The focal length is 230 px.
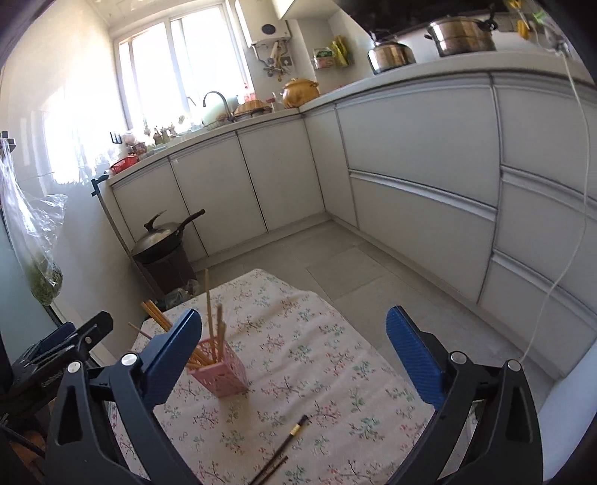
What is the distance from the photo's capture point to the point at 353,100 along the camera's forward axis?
0.746 metres

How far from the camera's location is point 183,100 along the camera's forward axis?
4.786 ft

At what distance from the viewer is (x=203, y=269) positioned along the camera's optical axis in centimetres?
139.2

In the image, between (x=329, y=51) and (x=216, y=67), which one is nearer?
(x=329, y=51)

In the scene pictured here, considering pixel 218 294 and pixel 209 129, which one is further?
pixel 209 129

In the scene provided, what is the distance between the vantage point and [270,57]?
4.475 ft

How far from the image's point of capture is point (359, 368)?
1.167 feet

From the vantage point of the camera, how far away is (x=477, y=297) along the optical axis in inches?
21.19

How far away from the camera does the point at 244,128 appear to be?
114.3 centimetres

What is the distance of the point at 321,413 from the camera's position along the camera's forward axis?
300 millimetres

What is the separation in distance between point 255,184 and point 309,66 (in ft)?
3.385

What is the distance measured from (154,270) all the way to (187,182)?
0.510 m

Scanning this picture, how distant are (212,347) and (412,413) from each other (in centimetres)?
36.1

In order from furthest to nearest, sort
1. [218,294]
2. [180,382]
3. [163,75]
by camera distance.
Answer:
[163,75]
[218,294]
[180,382]

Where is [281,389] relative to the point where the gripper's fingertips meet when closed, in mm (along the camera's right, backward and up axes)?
(-25, -226, -218)

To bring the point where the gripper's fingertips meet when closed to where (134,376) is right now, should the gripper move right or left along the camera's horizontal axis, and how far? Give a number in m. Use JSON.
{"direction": "left", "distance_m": 0.058}

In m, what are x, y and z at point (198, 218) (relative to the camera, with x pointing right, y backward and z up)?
(-0.563, -1.253, 0.165)

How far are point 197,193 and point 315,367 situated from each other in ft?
3.723

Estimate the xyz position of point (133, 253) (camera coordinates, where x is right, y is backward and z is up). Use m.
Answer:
(-0.789, -0.921, -0.031)

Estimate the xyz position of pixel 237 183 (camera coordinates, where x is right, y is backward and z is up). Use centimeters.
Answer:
(-33.2, -125.5, 36.3)

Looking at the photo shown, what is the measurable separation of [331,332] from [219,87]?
1.978 meters

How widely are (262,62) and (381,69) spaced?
117.3 cm

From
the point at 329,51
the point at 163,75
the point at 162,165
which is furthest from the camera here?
the point at 163,75

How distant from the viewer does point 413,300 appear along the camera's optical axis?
2.534ft

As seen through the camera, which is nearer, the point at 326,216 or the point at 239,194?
the point at 239,194

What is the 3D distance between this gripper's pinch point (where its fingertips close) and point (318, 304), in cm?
42.3

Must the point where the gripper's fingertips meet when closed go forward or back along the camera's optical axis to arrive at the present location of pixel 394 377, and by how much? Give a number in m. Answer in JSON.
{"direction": "forward", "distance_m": 0.194}
